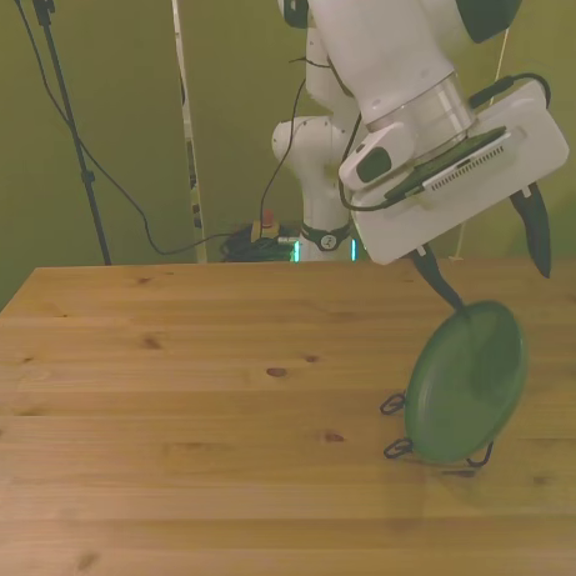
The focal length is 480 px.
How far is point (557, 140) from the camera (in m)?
0.425
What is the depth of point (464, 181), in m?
0.442
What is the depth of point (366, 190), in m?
0.438
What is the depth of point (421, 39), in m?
0.389
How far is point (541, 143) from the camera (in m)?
0.427
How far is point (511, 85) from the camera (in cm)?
42.4
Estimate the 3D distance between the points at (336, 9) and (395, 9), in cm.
4.6
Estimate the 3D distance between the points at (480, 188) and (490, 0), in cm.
15.9
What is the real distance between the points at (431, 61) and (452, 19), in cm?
7.5
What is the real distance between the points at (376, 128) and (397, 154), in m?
0.031
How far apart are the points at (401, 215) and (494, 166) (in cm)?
9.0
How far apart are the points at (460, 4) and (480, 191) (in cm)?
16.4
